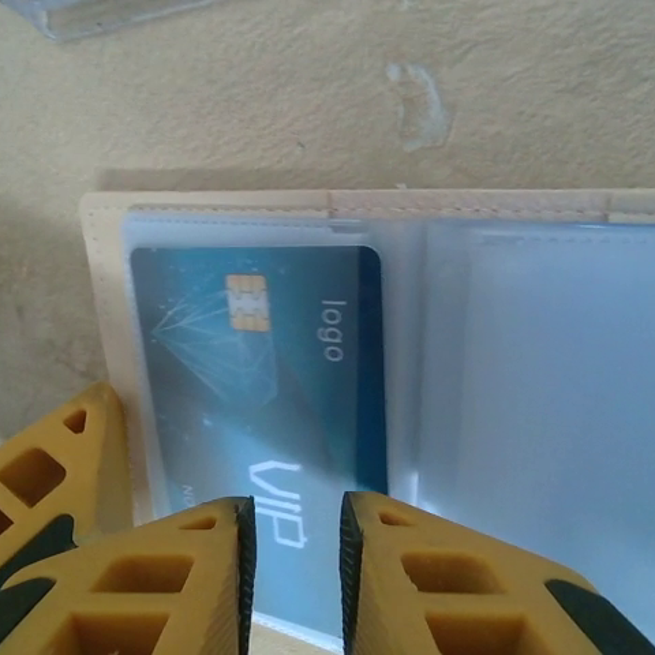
wrist cam up-down from the gripper axis to the card holder seen at (572,411) (centimetres; use signs: + is up) = 2
the card holder seen at (572,411) lateral offset relative to the gripper (centimetres; positive means right) = 4
range to the teal-blue credit card seen at (259,370) from gripper tips (centimetres) = 3
